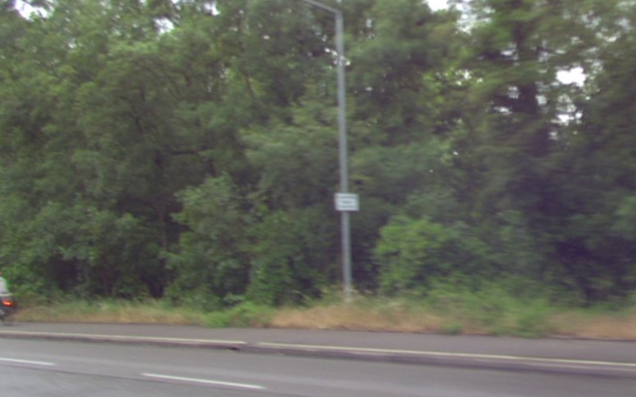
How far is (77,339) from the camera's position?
2377 centimetres

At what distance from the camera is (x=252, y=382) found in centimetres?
1218

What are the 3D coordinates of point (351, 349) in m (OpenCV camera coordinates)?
(0.66, 2.84, 15.89)

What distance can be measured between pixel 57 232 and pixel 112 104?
545cm

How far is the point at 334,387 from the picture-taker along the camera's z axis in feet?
36.3

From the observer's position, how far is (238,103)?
27.0 m

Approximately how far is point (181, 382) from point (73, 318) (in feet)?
60.0

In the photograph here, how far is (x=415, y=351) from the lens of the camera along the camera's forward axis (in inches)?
586

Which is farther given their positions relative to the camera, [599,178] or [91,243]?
[91,243]

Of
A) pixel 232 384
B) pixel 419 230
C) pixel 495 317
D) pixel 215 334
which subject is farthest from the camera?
pixel 215 334

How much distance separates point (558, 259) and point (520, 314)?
2786mm

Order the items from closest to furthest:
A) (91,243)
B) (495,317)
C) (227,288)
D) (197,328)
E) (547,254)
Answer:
(495,317) → (547,254) → (197,328) → (227,288) → (91,243)

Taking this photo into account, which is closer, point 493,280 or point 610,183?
point 610,183

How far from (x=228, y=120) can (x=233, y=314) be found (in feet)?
23.4

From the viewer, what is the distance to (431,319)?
57.8 feet

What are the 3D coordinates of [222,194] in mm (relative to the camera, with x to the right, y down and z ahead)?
(-2833, -94, 26323)

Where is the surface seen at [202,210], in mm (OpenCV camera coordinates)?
(-4059, 460, 31240)

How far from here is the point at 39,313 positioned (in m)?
30.8

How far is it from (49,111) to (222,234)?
35.9 feet

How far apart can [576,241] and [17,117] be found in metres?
24.2

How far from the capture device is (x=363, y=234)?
23770mm

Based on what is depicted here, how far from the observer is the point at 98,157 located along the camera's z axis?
33042mm

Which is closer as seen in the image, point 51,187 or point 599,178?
point 599,178
